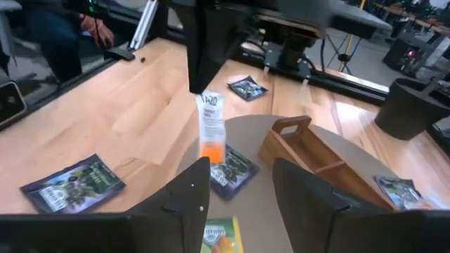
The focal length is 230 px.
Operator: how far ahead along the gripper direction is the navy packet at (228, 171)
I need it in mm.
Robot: Still 165 millimeters.
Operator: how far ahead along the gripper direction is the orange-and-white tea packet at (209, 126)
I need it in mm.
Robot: Still 117 millimeters.
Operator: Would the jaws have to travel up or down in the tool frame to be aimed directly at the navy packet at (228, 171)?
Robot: In the end effector's frame, the vertical direction toward the navy packet at (228, 171) is down.
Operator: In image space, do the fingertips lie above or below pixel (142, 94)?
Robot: In the shot, the fingertips are below pixel (142, 94).
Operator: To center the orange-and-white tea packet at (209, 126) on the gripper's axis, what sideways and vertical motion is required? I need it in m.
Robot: It's 0.024 meters to the left and 0.023 meters down in the gripper's frame.
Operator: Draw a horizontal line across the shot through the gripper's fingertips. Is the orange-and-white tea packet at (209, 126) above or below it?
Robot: The orange-and-white tea packet at (209, 126) appears above the gripper's fingertips in the shot.
